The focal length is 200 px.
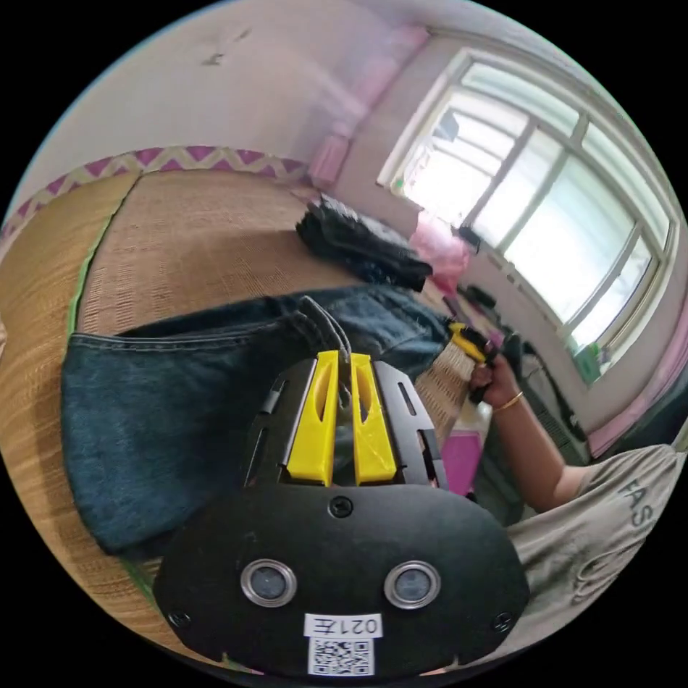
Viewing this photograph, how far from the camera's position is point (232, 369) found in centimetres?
24.4

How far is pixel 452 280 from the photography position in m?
1.03

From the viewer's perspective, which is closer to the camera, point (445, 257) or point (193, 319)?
point (193, 319)

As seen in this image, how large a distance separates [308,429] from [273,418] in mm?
16

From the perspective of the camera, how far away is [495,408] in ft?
1.38

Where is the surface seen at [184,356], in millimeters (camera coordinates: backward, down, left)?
(-222, 15, 211)

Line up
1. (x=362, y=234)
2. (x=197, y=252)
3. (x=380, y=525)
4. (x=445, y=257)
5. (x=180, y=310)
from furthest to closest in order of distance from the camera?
(x=445, y=257) > (x=362, y=234) > (x=197, y=252) > (x=180, y=310) > (x=380, y=525)

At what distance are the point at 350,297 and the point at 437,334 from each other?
0.23 metres

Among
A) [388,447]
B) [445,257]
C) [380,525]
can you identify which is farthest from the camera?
[445,257]

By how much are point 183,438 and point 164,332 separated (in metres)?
0.16

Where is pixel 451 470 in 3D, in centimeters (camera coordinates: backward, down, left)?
(-30.4, 23.3, -20.0)

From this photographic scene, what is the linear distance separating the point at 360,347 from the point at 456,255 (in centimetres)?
99.3

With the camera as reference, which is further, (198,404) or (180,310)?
(180,310)

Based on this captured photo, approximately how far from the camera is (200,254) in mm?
381

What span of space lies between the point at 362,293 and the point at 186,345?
1.213ft

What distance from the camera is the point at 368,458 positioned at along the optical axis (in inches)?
2.56

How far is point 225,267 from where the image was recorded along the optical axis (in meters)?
0.38

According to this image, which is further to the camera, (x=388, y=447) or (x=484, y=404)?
(x=484, y=404)

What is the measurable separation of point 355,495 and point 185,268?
1.592ft

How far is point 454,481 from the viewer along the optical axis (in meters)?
0.29

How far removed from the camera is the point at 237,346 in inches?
10.52

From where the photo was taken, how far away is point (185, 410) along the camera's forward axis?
18.4 cm

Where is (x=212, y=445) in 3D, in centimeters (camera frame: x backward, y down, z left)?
(-17.9, 10.9, 14.4)
